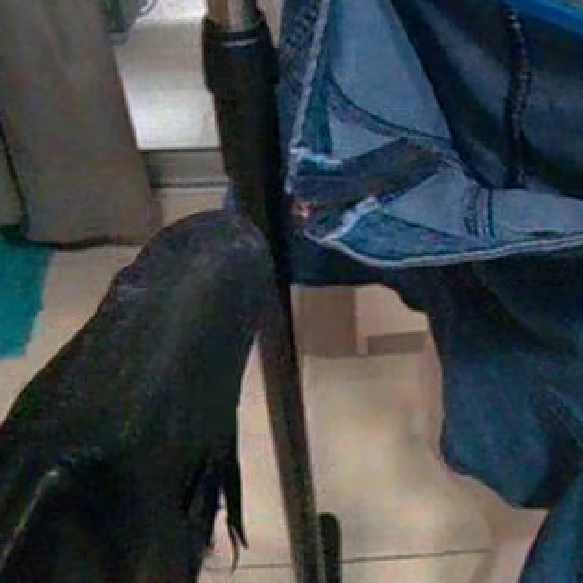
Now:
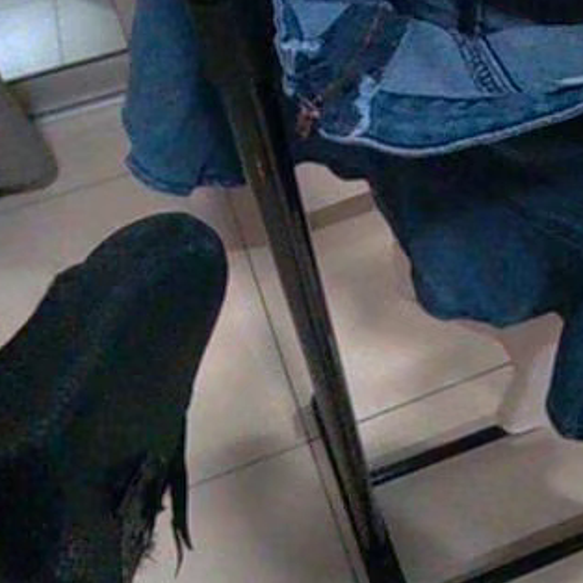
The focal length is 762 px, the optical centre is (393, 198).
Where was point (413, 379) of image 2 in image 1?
[421, 533]
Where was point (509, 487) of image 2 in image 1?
out of view
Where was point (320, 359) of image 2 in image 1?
[293, 467]
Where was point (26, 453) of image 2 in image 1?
on the gripper
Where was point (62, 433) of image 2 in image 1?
on the gripper
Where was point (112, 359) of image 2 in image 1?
on the gripper
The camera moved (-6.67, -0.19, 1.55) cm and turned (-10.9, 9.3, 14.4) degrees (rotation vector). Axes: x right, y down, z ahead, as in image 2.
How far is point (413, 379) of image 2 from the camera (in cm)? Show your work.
In image 1: (421, 533)
Lens distortion: small
With the camera's turn undone = (421, 533) rotated by (10.9, -9.3, -14.4) degrees = (360, 371)
Disparity in x = 360 − 413 = -53 px
Pixels from centre = 360 − 393 = -33 px
Depth = (focal length × move right − pixels from centre × move ahead) / disparity = (762 × (-6.67) − (-33) × 1.55) / (-53) = (-5082.54 − (-51.15)) / (-53) = -5031.39 / (-53) = 94.9 cm
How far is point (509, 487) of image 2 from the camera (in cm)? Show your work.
In image 1: out of view, so can't triangulate
Estimated depth ≈ 86.0 cm
